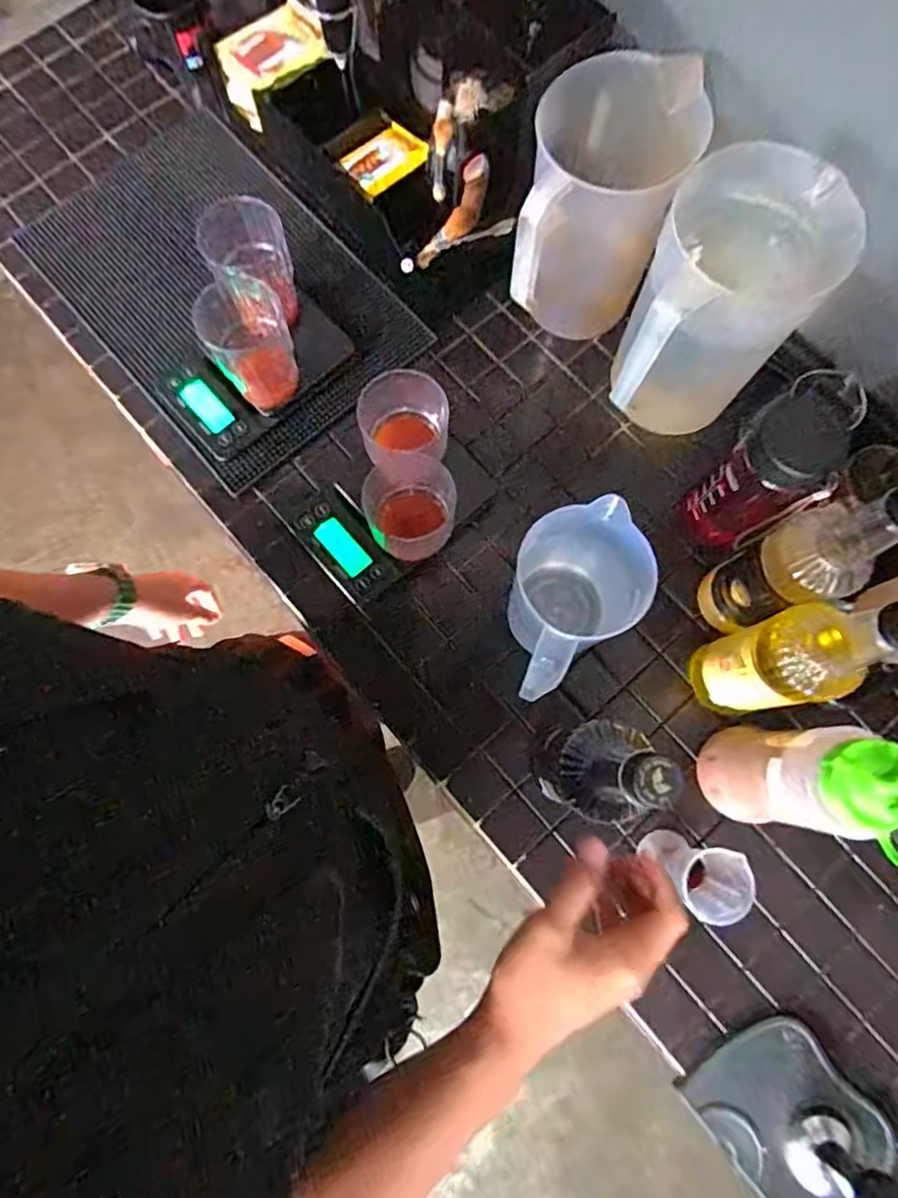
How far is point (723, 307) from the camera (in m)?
0.529
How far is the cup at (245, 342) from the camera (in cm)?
62.2
